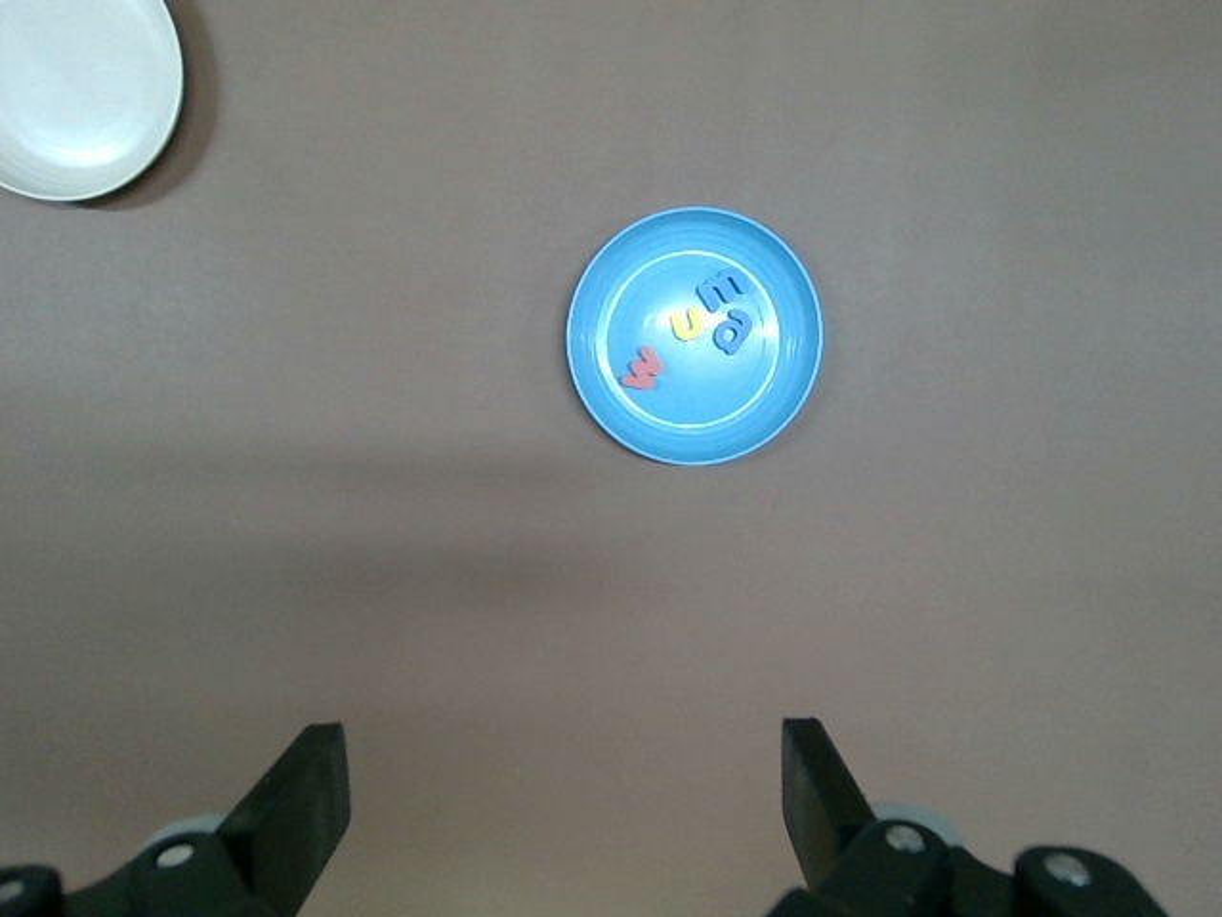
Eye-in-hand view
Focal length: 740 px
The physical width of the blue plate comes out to twenty centimetres.
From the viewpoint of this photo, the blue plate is fifty-nine centimetres away.
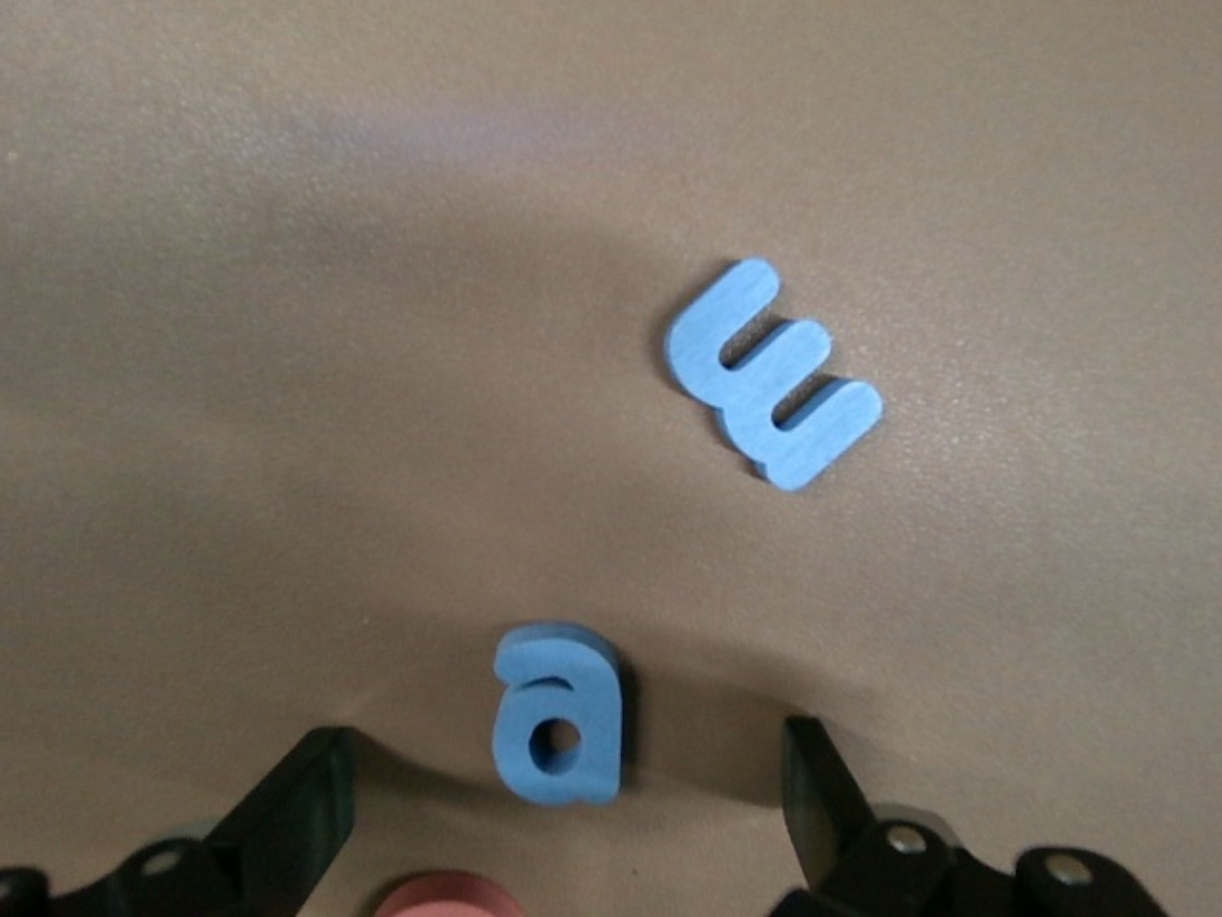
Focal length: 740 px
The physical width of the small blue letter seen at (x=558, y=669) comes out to two centimetres.
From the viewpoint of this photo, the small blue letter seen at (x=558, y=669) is thirteen centimetres away.
